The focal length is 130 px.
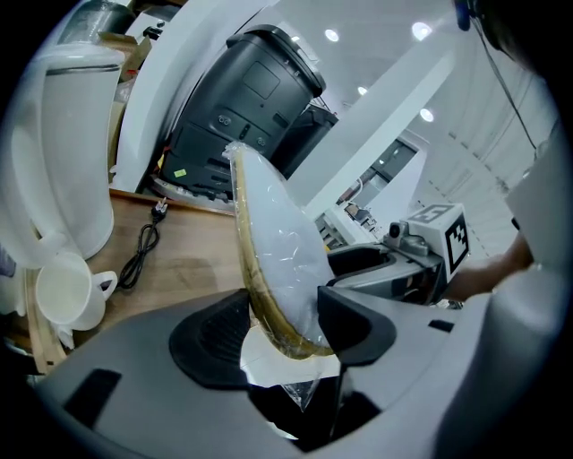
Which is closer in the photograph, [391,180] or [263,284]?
[263,284]

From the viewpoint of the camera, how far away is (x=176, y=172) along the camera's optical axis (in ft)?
1.717

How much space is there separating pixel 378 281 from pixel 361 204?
5390 mm

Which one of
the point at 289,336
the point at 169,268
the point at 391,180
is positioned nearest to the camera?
the point at 289,336

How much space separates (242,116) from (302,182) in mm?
447

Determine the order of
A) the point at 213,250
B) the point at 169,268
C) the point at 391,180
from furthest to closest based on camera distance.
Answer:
the point at 391,180 > the point at 213,250 > the point at 169,268

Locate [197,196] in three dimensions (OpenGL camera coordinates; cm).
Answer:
(-47.4, 16.1, -64.6)

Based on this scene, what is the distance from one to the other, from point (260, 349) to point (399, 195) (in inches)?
206.03

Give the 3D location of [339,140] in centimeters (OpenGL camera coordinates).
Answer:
(27.9, 44.3, -59.8)

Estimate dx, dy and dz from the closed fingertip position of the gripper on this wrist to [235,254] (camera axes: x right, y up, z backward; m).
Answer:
(-0.123, -0.010, -0.186)

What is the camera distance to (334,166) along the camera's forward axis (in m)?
0.608

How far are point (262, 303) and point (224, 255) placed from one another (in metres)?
0.223

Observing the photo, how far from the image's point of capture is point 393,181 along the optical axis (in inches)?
149.24

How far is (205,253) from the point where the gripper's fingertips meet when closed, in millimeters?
219

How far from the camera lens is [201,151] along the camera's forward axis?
0.523m

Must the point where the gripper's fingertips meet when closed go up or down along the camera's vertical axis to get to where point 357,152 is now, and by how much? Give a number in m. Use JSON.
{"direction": "up", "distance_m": 0.395}

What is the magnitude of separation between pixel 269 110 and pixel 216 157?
34.2cm

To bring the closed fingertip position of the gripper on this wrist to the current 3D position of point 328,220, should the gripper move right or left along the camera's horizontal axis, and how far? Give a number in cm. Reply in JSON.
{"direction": "right", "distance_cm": 26.1}

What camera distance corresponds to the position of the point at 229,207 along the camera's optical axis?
80.8 centimetres

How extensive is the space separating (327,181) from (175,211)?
0.616 metres

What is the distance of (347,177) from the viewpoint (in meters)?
0.643

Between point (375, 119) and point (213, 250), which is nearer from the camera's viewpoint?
point (213, 250)

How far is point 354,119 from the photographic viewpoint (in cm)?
54.0

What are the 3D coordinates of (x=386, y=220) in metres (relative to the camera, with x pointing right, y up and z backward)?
(3.223, 0.178, -3.727)

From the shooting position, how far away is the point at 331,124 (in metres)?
0.799

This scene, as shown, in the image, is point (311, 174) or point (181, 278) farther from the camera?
point (311, 174)

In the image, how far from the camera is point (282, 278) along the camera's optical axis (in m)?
0.096
